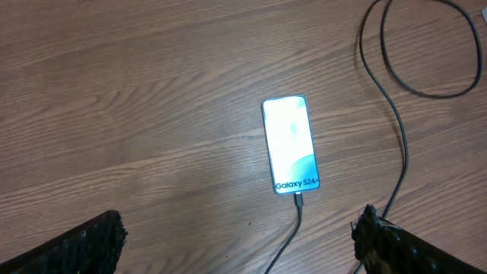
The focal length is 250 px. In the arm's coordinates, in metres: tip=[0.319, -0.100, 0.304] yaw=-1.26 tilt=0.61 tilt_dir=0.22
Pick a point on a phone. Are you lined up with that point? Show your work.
Phone: pixel (284, 110)
Spot straight below the gripper: (231, 187)
Gap right in the picture ≈ 0.087 m
Gap up in the picture ≈ 0.127 m
Picture right, in the arm's axes = (cos(yaw), sin(yaw)) = (cos(-1.26), sin(-1.26)) = (0.306, -0.952)
Picture up, in the arm's axes = (-sin(yaw), cos(yaw)) = (0.952, 0.306)
Move = gap right × picture right + gap up × picture up = 0.087 × (0.306, -0.952) + 0.127 × (0.952, 0.306) = (0.148, -0.044) m
Target = tip + move = (0.319, -0.100) + (0.148, -0.044) = (0.467, -0.144) m
Distance to move = √(0.148² + (-0.044)²) = 0.154 m
Lined up (within 0.02 m)? 0.154 ≥ 0.02, so no
